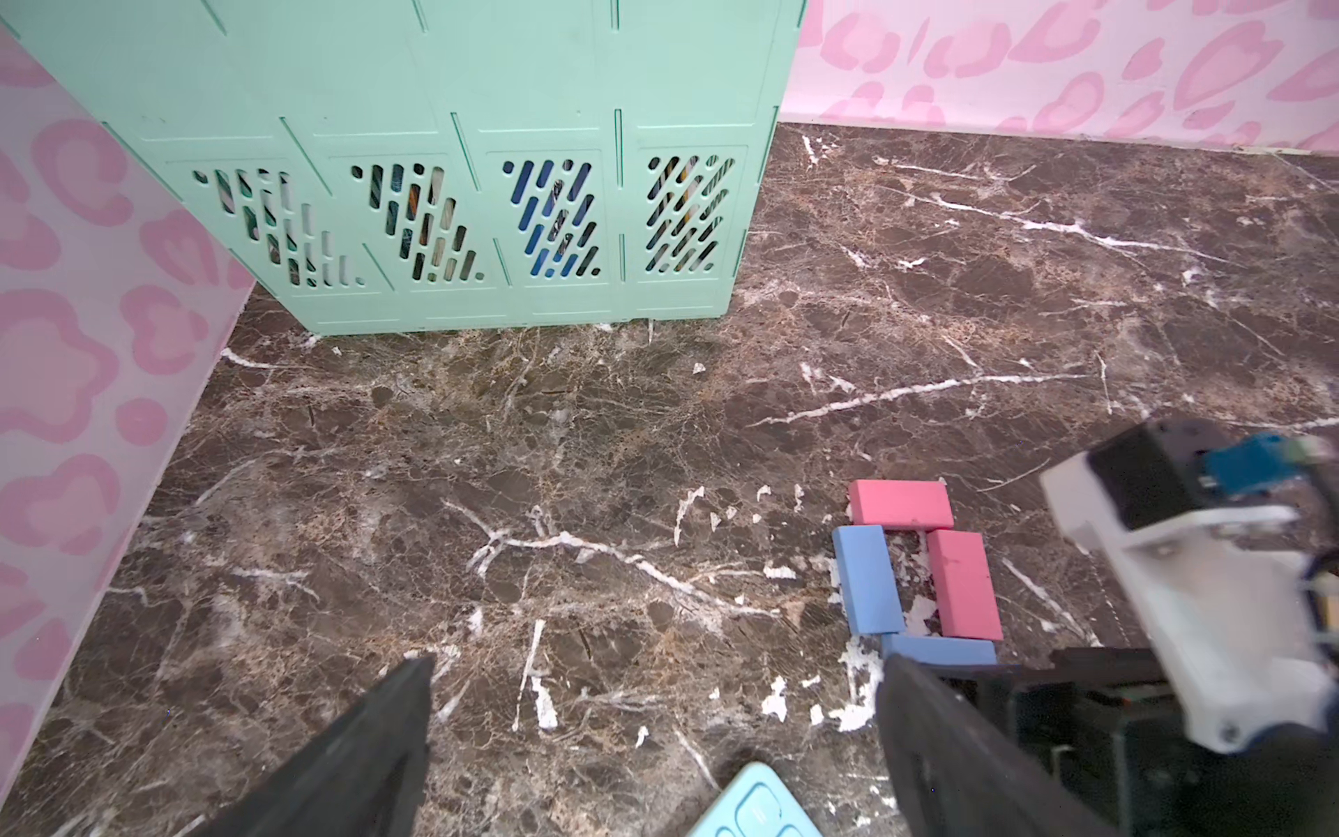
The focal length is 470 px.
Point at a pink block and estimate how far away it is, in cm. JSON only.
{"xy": [964, 591], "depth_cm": 28.9}
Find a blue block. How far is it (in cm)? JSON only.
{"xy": [872, 600], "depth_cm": 28.5}
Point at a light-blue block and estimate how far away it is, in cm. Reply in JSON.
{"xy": [755, 809], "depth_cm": 24.1}
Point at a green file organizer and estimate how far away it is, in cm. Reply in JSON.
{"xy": [443, 164], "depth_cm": 25.1}
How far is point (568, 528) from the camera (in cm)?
31.2
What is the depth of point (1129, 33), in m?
0.436
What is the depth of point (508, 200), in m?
0.275
